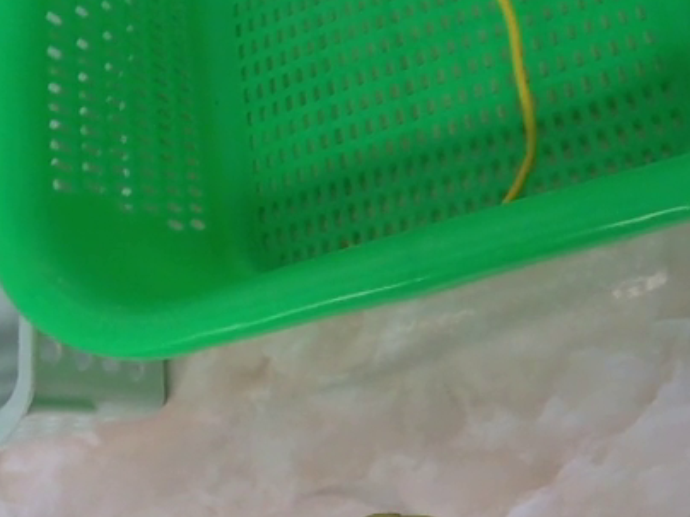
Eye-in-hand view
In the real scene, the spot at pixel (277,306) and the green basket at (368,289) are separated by 2.3 cm, point to point.
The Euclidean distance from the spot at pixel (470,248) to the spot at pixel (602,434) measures 10.7 cm.
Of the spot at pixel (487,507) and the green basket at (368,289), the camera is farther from the spot at pixel (487,507).
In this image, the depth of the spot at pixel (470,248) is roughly 15.2 cm.
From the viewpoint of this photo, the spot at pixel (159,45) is 29.1 cm away.
